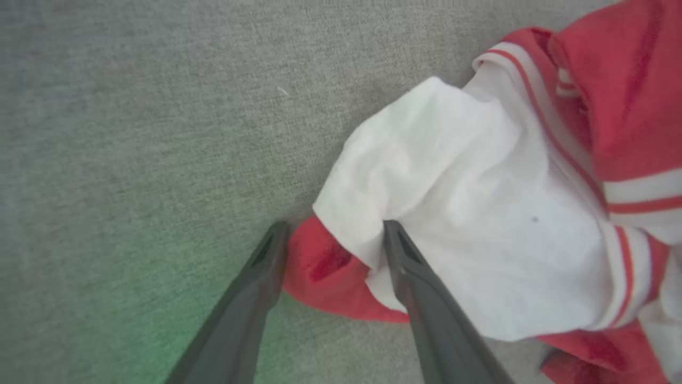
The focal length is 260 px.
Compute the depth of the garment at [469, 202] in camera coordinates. around 9.7 centimeters
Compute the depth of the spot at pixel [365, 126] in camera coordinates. around 9.5 centimeters
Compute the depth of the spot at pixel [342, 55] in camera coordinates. around 9.8 centimeters
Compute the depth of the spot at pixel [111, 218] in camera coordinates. around 7.8 centimeters
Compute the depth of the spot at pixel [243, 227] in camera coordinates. around 8.8 centimeters
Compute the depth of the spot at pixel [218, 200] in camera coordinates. around 8.6 centimeters
